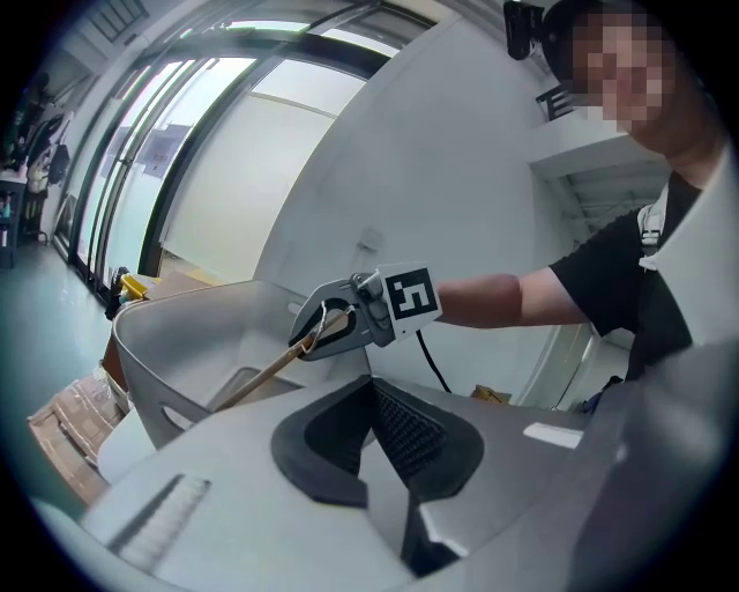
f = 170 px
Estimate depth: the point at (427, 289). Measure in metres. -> 0.208
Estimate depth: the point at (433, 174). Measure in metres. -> 0.715
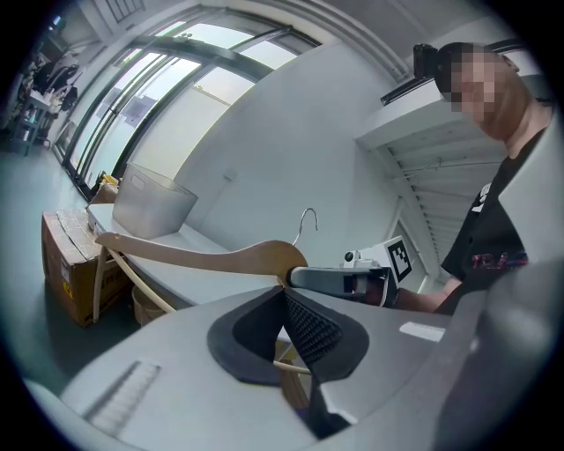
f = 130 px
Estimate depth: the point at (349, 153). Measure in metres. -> 1.254
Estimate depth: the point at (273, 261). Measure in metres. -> 0.156
